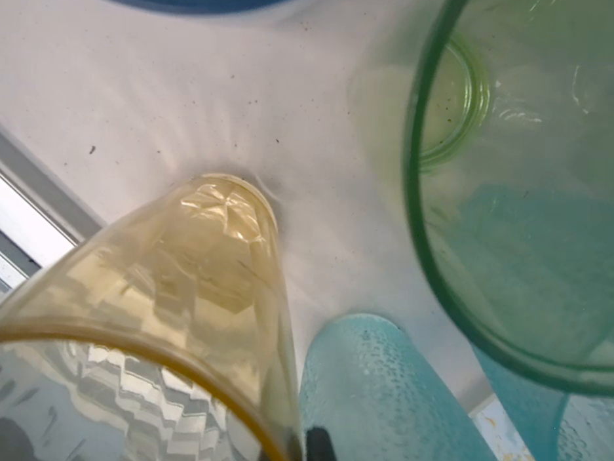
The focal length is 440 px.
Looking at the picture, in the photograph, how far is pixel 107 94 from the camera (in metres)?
0.187

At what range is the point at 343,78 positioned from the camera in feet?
0.634

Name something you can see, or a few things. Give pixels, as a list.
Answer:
- amber tumbler (99, 401)

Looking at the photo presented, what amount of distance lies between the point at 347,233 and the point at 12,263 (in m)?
0.165

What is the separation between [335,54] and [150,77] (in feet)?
0.268

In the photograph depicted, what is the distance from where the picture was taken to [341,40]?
0.188 meters

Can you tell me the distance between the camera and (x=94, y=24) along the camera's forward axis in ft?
0.583

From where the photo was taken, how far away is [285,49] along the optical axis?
188mm

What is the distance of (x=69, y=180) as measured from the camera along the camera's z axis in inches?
7.77

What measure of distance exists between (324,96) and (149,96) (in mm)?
77

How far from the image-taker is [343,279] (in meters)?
0.223

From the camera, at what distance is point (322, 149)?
202mm

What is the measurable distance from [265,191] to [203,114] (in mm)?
44

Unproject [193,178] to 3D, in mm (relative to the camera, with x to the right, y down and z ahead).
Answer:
(-52, -23, 201)

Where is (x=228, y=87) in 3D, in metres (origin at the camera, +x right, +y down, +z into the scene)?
(-0.034, -0.060, 0.190)
